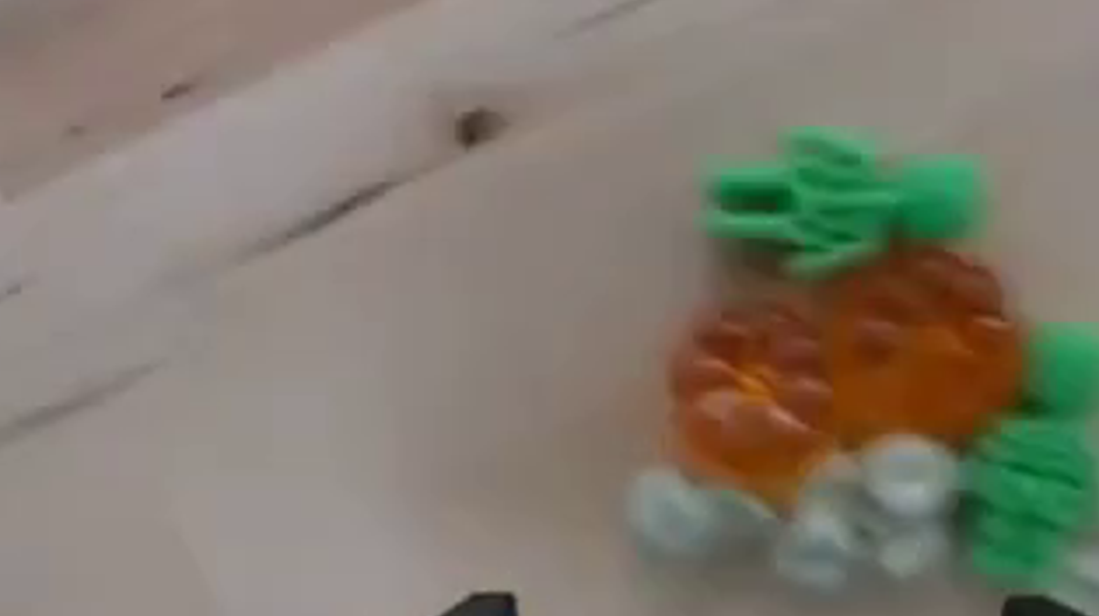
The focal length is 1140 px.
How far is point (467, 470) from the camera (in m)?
0.161
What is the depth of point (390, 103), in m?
0.152
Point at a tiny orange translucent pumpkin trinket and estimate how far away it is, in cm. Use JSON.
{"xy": [925, 337], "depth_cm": 14.8}
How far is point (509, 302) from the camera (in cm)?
15.7
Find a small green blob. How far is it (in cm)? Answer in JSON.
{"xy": [1072, 379], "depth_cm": 15.0}
